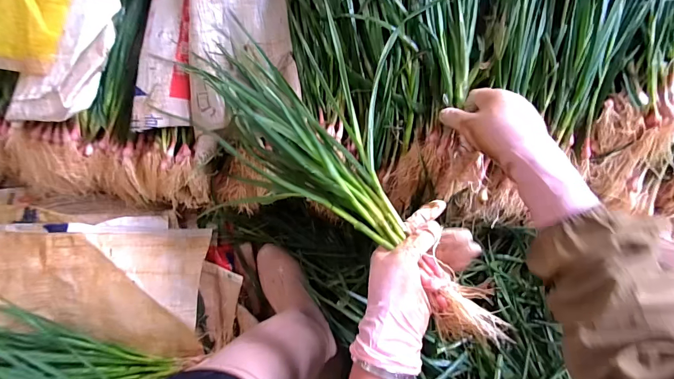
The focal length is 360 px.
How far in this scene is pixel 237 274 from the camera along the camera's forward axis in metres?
0.689

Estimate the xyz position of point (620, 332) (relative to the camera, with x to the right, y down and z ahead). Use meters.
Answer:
(0.233, 0.117, 0.294)

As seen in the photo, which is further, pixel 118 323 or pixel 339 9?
pixel 118 323

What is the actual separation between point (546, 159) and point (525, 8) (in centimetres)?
24.1

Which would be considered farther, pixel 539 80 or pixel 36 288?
pixel 36 288

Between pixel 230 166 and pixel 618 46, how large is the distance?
2.033 ft

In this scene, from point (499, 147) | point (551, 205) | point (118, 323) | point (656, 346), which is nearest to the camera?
point (656, 346)

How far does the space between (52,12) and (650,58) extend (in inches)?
36.95

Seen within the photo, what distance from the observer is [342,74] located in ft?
1.573

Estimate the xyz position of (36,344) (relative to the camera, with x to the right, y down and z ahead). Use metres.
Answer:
(-0.572, 0.295, 0.682)

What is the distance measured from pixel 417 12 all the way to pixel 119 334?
29.83 inches

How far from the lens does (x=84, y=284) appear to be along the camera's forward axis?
0.668 metres

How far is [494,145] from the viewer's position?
39.6 cm

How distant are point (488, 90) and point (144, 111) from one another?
526 millimetres

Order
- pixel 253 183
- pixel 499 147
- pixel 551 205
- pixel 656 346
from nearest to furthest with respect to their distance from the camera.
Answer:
1. pixel 656 346
2. pixel 551 205
3. pixel 499 147
4. pixel 253 183

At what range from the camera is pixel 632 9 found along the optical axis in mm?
507

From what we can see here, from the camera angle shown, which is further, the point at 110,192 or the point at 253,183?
the point at 110,192

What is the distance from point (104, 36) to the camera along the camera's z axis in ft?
1.988

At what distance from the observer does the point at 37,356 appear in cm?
65.8

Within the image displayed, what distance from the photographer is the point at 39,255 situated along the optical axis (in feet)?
2.173

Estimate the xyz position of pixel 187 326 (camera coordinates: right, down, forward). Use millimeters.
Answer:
(-273, 250, 653)

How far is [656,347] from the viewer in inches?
10.51

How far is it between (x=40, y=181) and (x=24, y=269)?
6.63 inches
